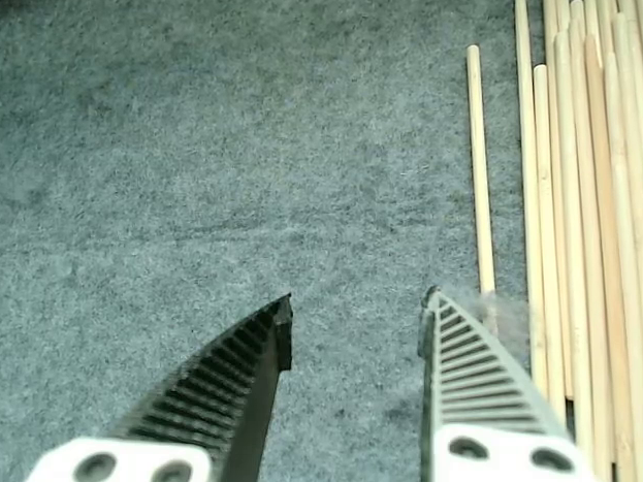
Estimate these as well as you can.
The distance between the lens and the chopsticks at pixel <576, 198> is 18.7 centimeters.
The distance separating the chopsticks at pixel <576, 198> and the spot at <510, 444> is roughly 14.1 centimeters.
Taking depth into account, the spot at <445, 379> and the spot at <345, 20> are 20.6 centimeters apart.
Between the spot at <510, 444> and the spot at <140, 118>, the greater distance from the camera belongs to the spot at <140, 118>.
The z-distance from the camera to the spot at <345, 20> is 24.3 centimeters.
